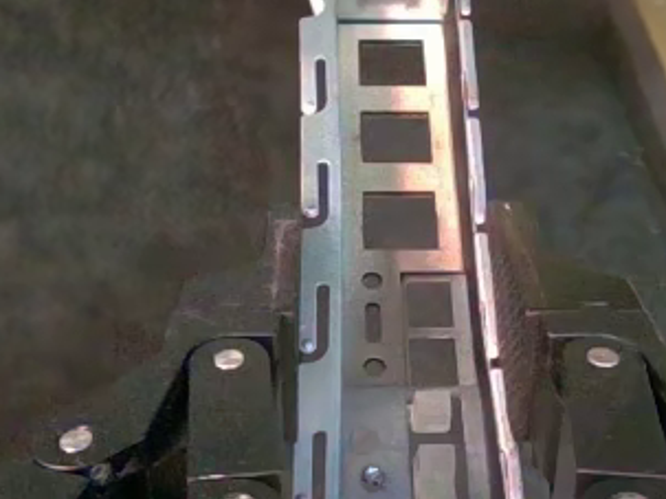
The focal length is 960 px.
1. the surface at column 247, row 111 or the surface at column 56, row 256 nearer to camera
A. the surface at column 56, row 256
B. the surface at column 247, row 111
A
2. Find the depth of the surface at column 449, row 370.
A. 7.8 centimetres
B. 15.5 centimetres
B
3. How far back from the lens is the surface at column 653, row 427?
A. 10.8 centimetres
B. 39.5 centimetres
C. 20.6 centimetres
A
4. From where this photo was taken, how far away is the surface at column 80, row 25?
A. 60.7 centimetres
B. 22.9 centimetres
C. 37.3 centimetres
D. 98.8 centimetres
B
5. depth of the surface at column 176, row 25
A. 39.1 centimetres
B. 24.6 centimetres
B
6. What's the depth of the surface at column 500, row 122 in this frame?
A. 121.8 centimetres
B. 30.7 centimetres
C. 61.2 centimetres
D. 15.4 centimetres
B
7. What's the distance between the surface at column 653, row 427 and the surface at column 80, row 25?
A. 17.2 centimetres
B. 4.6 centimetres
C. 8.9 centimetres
A
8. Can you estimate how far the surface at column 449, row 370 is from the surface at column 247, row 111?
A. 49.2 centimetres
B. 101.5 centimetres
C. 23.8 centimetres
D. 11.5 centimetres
D
